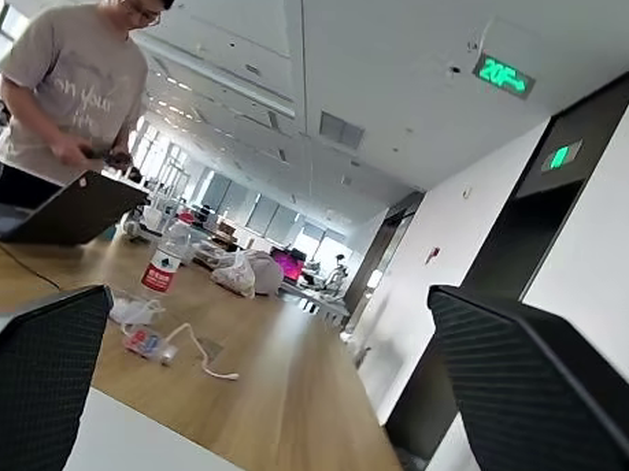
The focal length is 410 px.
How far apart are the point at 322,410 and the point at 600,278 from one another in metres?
1.41

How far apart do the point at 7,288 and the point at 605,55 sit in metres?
2.71

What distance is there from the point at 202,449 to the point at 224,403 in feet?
0.46

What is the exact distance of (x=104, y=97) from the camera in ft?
4.29

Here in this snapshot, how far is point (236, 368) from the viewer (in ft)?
2.44

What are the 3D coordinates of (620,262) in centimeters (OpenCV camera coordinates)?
(111.5, 10.4, 163.7)

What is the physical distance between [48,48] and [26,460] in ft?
4.70

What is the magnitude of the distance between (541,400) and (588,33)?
2.65 metres

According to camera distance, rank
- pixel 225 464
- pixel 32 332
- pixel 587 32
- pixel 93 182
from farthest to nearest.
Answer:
pixel 587 32 → pixel 93 182 → pixel 225 464 → pixel 32 332

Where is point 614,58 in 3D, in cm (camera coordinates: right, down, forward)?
(146.9, -86.5, 227.5)

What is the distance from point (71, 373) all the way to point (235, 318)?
104.3 centimetres

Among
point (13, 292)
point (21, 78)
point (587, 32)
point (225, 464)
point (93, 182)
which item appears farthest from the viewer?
point (587, 32)

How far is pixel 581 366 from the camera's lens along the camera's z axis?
64 mm

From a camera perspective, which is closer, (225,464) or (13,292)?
(225,464)

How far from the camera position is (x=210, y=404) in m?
0.56

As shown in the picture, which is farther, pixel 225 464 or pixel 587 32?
pixel 587 32

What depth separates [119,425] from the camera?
0.41 m

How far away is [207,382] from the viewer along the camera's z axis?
0.62 meters

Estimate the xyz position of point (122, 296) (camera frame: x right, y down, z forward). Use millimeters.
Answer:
(-388, 123, 802)

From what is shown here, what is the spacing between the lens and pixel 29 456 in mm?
64

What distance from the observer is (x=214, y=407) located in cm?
56.0

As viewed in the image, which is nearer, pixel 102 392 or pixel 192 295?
pixel 102 392

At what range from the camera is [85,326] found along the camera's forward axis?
84 mm
